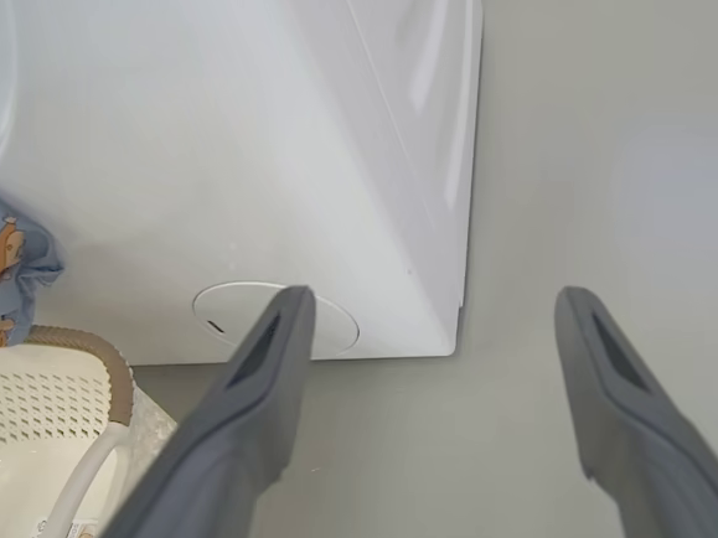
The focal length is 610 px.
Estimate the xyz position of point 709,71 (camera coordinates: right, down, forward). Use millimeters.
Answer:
(305, -171, 488)

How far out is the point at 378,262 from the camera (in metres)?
0.333

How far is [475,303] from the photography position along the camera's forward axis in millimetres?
456

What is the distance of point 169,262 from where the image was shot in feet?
1.186

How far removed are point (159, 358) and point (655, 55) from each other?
503mm

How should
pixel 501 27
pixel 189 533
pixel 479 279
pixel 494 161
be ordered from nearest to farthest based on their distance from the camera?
pixel 189 533
pixel 479 279
pixel 494 161
pixel 501 27

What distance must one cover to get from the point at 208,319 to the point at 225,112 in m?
0.201

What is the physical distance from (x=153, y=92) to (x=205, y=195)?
0.066m

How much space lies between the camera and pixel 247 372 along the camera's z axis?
0.088m

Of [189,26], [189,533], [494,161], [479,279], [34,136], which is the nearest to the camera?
[189,533]

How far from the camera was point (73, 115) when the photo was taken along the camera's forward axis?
0.865 ft

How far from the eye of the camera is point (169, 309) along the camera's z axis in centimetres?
41.6

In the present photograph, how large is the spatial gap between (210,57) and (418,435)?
29.0 cm

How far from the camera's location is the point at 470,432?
0.410 meters

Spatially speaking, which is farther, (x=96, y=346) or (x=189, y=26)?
(x=96, y=346)

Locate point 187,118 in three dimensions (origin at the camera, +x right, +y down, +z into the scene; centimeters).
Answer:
(-7.2, -6.4, 25.7)

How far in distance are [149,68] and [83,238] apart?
148 millimetres

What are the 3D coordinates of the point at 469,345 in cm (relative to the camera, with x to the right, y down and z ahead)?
(7.9, 5.4, 44.1)

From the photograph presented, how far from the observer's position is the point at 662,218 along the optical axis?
43.6 centimetres

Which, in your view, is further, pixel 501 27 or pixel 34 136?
pixel 501 27

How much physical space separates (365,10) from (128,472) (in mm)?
265

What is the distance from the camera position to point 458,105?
0.460 meters
